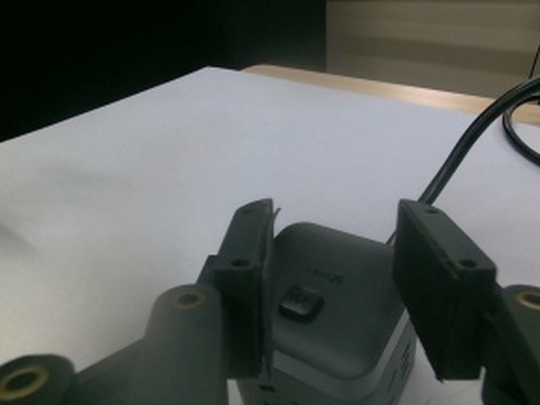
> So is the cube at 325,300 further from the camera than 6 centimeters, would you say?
yes
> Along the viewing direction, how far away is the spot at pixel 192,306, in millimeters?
about 70 millimeters
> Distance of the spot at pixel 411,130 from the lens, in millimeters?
about 354 millimeters
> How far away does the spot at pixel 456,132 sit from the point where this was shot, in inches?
about 13.4 inches
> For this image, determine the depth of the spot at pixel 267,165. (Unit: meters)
about 0.339 meters
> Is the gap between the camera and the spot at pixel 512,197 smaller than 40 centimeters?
yes
